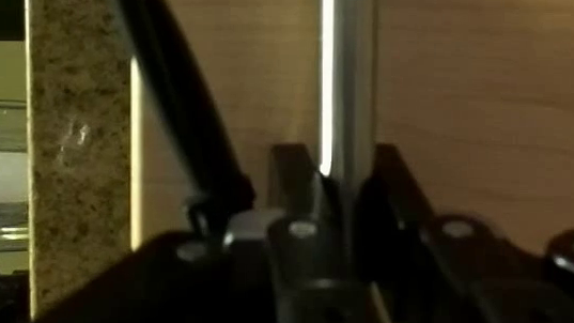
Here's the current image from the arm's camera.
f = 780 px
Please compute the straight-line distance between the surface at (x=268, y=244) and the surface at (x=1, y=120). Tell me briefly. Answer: roughly 662 mm
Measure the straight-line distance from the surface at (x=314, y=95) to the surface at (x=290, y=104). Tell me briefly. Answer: About 6 mm apart.
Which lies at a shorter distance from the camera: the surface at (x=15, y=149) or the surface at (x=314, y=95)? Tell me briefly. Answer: Looks like the surface at (x=314, y=95).
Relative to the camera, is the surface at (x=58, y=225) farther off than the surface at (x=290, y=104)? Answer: yes
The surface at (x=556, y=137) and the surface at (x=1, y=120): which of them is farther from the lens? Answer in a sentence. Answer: That's the surface at (x=1, y=120).
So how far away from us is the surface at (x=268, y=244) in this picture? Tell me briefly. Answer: Roughly 128 mm from the viewpoint.
